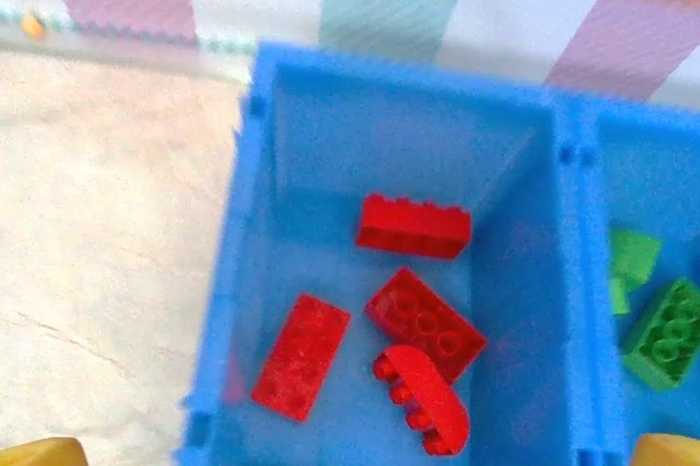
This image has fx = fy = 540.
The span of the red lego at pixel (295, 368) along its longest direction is 0.063 m.
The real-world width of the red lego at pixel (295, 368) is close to 0.031 m.
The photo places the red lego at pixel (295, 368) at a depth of 0.286 m.
